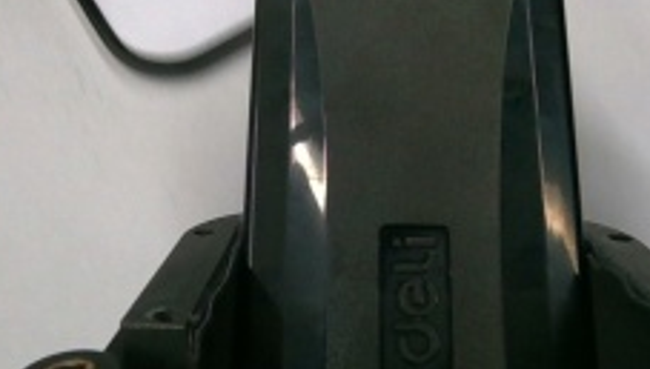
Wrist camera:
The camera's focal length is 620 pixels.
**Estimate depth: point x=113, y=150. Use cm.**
15.7 cm

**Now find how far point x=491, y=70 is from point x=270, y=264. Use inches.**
1.5 in

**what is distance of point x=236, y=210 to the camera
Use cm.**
14.9 cm

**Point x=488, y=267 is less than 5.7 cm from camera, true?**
no

